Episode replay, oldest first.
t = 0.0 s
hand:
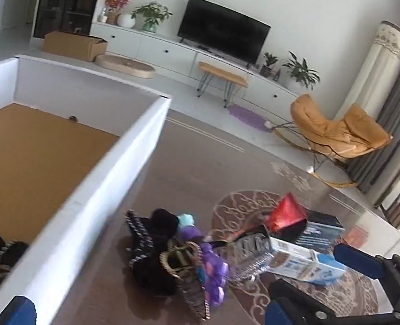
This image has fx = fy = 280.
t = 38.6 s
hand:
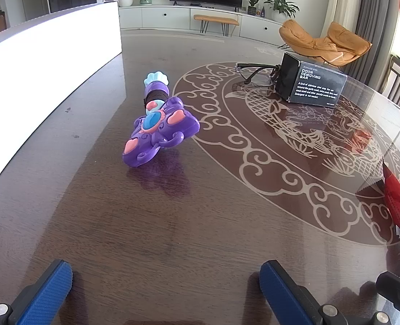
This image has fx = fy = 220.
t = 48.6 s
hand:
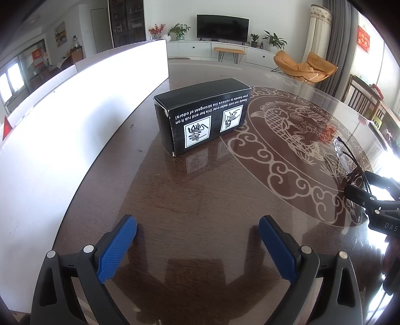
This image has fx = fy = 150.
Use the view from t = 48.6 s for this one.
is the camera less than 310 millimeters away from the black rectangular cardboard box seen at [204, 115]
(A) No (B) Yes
(B)
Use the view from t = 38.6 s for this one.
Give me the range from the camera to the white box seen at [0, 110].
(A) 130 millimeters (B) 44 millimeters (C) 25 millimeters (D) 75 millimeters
(A)
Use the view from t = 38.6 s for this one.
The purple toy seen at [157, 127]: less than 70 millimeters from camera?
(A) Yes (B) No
(B)
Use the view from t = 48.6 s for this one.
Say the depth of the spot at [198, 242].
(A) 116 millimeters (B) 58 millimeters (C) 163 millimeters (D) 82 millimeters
(A)
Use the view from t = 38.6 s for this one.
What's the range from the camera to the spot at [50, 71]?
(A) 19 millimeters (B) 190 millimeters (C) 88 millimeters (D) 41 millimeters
(B)
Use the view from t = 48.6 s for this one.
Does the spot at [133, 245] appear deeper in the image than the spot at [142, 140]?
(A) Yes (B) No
(B)
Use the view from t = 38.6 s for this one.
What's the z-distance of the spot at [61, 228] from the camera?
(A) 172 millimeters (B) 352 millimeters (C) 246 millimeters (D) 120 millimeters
(D)
